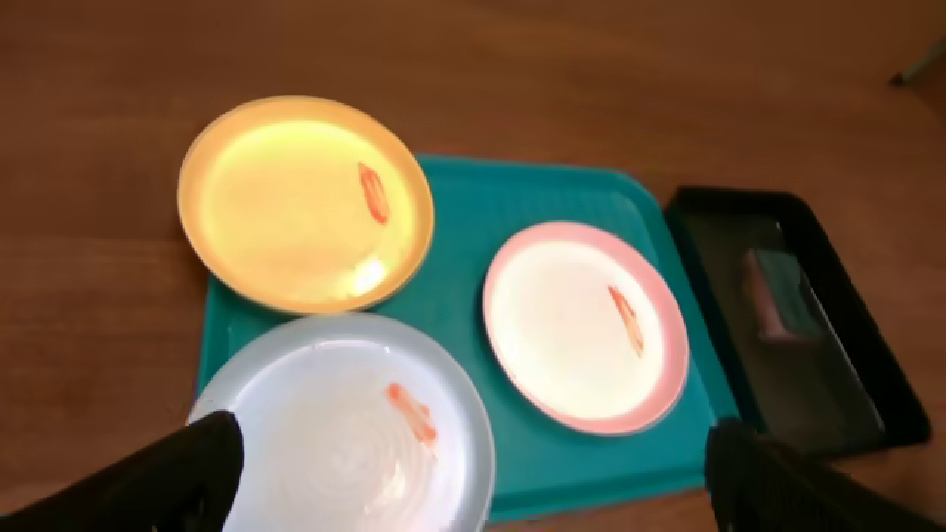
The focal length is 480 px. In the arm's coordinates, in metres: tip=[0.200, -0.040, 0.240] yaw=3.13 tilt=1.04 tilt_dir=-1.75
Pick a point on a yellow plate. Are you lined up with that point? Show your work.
Yellow plate: pixel (308, 203)
Where the gripper would land, going straight down: (358, 522)
Gap right in the image ~ -0.072 m
Gap up in the image ~ 0.223 m
Image right, in the arm's axes = (cos(yaw), sin(yaw)) = (cos(3.13), sin(3.13)) = (-1.000, 0.012)
Image up, in the arm's axes = (-sin(yaw), cos(yaw)) = (-0.012, -1.000)
Move = gap right * image right + gap up * image up = -0.072 * (-1.000, 0.012) + 0.223 * (-0.012, -1.000) = (0.069, -0.224) m
Target = tip + move = (0.200, -0.040) + (0.069, -0.224) = (0.269, -0.264) m
Length of the move = sqrt(0.069**2 + (-0.224)**2) = 0.234 m
Lined up (within 0.02 m)? 0.234 >= 0.02, so no
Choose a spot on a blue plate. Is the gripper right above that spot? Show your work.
Blue plate: pixel (343, 435)
Where the gripper would land, going straight down: (358, 522)
Gap right in the image ~ -0.017 m
Gap up in the image ~ 0.051 m
Image right, in the arm's axes = (cos(yaw), sin(yaw)) = (cos(3.13), sin(3.13)) = (-1.000, 0.012)
Image up, in the arm's axes = (-sin(yaw), cos(yaw)) = (-0.012, -1.000)
Move = gap right * image right + gap up * image up = -0.017 * (-1.000, 0.012) + 0.051 * (-0.012, -1.000) = (0.016, -0.051) m
Target = tip + move = (0.200, -0.040) + (0.016, -0.051) = (0.216, -0.091) m
Length of the move = sqrt(0.016**2 + (-0.051)**2) = 0.053 m
Lined up (within 0.02 m)? 0.053 >= 0.02, so no
